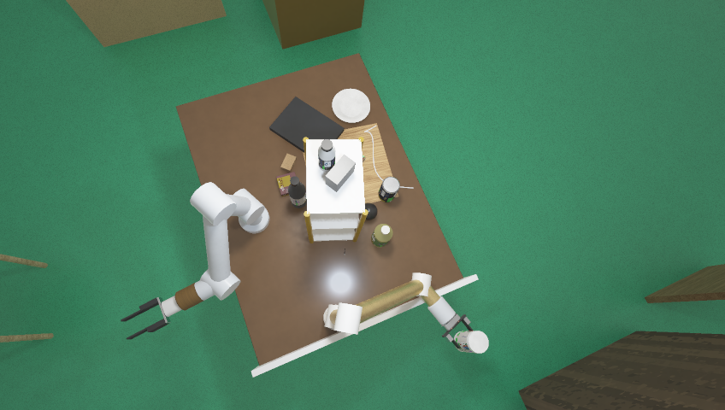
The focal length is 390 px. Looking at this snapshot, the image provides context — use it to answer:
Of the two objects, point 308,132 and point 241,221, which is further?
point 308,132

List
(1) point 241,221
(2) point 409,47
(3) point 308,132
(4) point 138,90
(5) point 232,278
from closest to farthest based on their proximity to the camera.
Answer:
1. (5) point 232,278
2. (1) point 241,221
3. (3) point 308,132
4. (4) point 138,90
5. (2) point 409,47

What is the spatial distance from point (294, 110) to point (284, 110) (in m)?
0.041

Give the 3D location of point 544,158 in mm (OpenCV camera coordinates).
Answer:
(1207, -309, 2606)

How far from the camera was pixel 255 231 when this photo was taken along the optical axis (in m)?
1.425

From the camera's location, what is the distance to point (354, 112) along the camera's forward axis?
5.345 feet

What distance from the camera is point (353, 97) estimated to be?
164.7cm

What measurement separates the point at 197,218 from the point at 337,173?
5.024ft

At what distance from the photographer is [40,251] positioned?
84.95 inches

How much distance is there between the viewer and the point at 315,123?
1576 mm

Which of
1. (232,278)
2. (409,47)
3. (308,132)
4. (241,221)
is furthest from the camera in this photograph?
(409,47)

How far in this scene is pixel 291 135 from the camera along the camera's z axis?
155.2 cm

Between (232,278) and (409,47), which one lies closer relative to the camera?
(232,278)

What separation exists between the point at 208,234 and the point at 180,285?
1.261 metres

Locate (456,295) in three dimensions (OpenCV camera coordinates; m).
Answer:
(0.553, 0.533, 2.299)

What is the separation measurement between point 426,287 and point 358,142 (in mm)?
521

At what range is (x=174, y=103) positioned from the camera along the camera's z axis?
2.473 m

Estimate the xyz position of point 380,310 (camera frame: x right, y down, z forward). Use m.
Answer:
(0.052, 0.298, 1.108)

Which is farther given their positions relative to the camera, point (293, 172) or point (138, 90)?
point (138, 90)

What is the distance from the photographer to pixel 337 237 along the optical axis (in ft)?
4.814

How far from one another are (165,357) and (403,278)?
1.438m

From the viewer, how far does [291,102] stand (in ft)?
5.226

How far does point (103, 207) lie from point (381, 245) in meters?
1.764
